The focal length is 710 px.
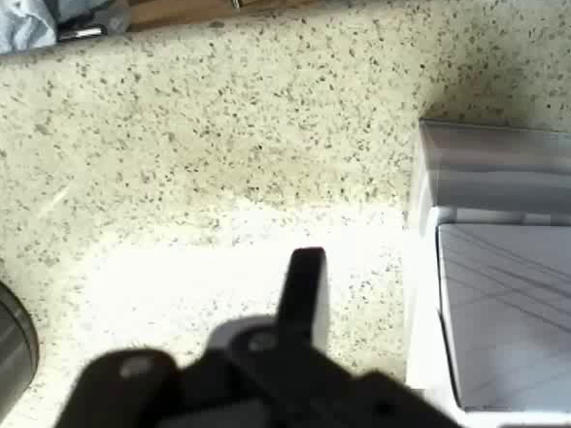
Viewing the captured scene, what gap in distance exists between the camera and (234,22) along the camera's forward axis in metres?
0.446

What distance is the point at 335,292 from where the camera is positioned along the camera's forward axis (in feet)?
1.701

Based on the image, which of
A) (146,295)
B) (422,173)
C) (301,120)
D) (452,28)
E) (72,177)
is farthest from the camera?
(146,295)

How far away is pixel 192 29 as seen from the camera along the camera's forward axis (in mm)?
452

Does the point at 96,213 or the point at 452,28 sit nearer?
the point at 452,28

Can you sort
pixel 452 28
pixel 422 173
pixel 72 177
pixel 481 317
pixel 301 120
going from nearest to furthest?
pixel 481 317 → pixel 422 173 → pixel 452 28 → pixel 301 120 → pixel 72 177

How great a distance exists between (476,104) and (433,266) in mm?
144

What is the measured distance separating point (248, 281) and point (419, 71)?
196 mm

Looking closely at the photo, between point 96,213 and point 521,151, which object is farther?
point 96,213

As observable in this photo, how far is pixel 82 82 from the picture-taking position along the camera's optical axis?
18.52 inches

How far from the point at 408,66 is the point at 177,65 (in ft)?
0.472

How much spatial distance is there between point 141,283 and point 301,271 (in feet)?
1.326

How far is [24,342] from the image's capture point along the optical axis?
1.809 feet

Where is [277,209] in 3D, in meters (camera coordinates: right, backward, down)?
(-0.005, -0.494, -0.003)

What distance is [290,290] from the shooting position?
5.33 inches

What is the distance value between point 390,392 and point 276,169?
1.281ft

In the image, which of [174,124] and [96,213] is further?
[96,213]

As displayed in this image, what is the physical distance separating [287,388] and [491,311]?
0.184 m

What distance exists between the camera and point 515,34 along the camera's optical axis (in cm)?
41.9

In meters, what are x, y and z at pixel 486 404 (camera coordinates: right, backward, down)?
(0.066, -0.227, 0.062)

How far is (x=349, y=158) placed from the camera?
1.543ft

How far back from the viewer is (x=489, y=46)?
425 mm

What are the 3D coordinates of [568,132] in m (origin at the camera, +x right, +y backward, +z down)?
(0.184, -0.442, -0.053)
